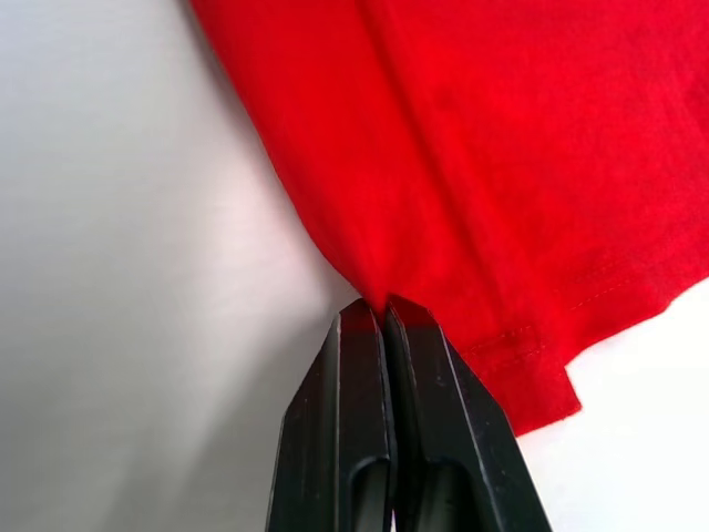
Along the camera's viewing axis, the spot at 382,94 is 11 cm out.
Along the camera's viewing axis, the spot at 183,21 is 10 cm out.
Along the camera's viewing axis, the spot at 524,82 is 12 cm out.
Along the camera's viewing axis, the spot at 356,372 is 7 cm out.
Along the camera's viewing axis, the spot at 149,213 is 9 cm out.
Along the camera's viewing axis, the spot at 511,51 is 12 cm out.
